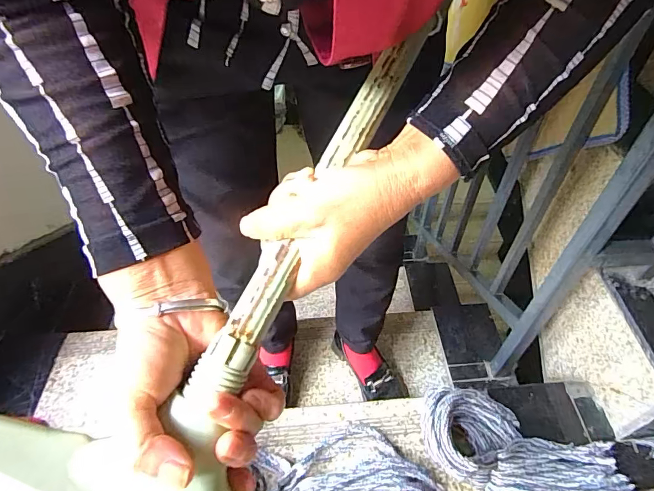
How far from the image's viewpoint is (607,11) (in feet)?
0.738

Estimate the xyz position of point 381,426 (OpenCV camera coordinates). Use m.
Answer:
(0.093, 0.298, 0.665)

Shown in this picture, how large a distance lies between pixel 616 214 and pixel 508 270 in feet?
1.048

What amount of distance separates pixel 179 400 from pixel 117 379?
764 millimetres

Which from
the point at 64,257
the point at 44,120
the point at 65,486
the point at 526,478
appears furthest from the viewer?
the point at 64,257

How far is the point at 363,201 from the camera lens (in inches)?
9.88

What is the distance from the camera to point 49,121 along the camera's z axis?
0.250 meters

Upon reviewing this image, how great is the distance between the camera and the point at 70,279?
43.60 inches

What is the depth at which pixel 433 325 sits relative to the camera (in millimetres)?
968

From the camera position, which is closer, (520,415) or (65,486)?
(65,486)

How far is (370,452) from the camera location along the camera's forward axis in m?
0.636

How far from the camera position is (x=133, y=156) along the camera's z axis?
263 mm

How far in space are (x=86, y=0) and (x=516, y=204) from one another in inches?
35.80

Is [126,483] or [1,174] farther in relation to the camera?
[1,174]

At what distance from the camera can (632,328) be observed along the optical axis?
585 mm

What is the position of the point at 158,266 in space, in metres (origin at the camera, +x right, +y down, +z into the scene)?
(-0.104, 0.013, 0.266)

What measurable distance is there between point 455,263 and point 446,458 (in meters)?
0.605

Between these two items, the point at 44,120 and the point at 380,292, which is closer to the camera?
the point at 44,120

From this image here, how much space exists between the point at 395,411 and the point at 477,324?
428mm

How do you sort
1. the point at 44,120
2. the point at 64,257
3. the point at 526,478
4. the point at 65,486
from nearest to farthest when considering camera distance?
the point at 65,486, the point at 44,120, the point at 526,478, the point at 64,257

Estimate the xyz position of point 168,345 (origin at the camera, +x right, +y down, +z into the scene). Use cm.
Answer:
(-9.1, 5.9, 24.8)

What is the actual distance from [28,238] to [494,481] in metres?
1.109

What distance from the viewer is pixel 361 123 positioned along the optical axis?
0.957 feet
